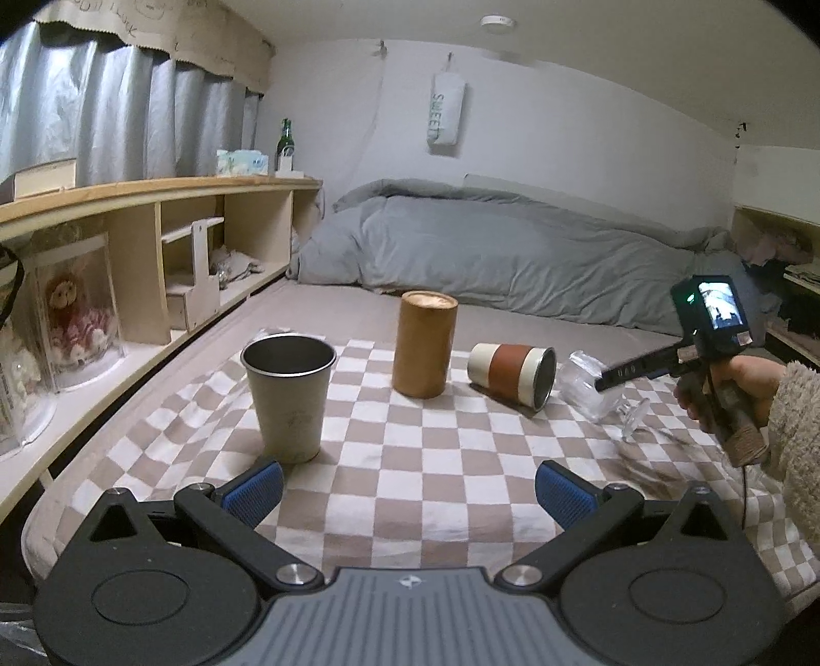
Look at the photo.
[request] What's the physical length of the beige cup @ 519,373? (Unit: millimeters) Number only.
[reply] 118
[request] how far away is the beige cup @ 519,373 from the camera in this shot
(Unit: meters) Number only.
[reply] 0.452
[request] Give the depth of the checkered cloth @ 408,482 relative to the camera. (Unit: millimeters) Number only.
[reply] 342
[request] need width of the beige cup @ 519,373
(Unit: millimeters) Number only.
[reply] 71
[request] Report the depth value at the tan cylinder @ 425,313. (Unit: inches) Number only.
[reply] 17.1
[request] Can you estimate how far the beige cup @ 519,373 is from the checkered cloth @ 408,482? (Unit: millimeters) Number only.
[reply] 199
